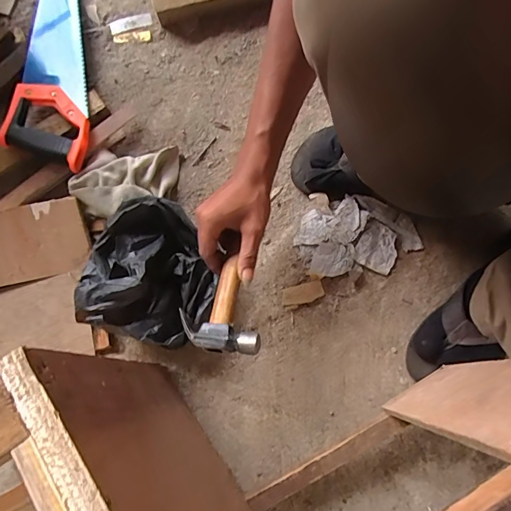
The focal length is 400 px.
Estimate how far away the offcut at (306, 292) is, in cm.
57.8
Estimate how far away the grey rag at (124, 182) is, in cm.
59.0
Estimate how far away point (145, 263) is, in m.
0.49
